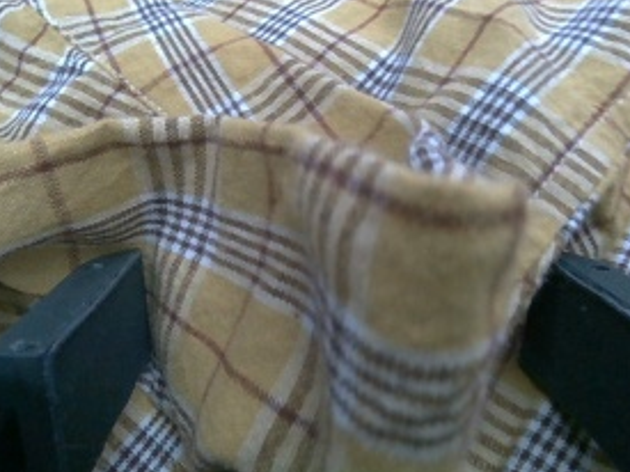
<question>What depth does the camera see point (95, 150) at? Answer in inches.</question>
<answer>About 3.3 inches.</answer>
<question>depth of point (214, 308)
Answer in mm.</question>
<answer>About 84 millimetres.</answer>
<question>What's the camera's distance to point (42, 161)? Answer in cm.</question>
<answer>About 8.1 centimetres.</answer>
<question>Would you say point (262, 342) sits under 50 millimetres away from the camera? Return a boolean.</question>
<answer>False</answer>
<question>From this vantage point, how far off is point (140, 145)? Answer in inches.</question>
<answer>About 3.3 inches.</answer>
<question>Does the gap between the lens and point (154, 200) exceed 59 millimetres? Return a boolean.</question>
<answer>True</answer>
